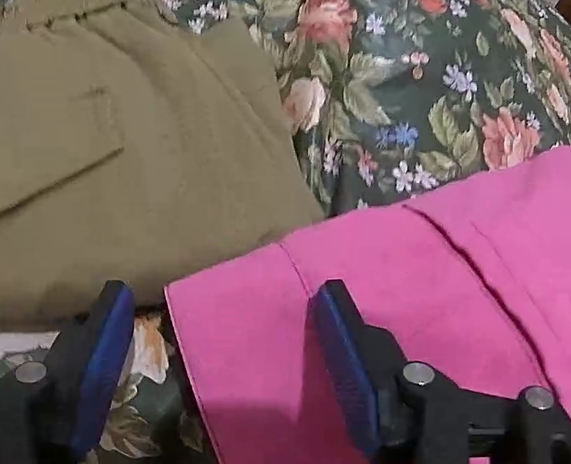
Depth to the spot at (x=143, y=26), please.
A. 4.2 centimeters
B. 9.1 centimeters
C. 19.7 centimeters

C.

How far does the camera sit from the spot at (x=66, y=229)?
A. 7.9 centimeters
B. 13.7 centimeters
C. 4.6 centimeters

B.

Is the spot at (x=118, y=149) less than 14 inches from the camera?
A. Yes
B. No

A.

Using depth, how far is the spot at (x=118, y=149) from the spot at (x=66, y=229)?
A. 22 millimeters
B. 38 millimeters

B.

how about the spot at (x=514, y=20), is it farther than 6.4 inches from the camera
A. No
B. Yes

B.

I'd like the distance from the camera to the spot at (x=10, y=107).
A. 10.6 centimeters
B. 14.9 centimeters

B.

